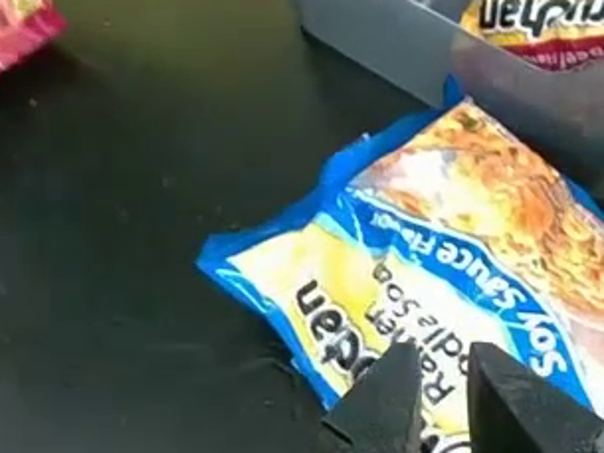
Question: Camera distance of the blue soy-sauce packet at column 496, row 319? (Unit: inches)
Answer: About 7.0 inches.

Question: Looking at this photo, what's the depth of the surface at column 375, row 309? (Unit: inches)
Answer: About 7.4 inches.

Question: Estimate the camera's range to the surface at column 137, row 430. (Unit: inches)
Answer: About 8.6 inches.

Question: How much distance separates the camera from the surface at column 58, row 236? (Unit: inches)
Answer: About 10.5 inches.

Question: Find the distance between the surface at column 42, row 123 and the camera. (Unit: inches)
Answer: About 11.8 inches.

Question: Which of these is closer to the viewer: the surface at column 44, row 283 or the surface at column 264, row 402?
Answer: The surface at column 264, row 402.

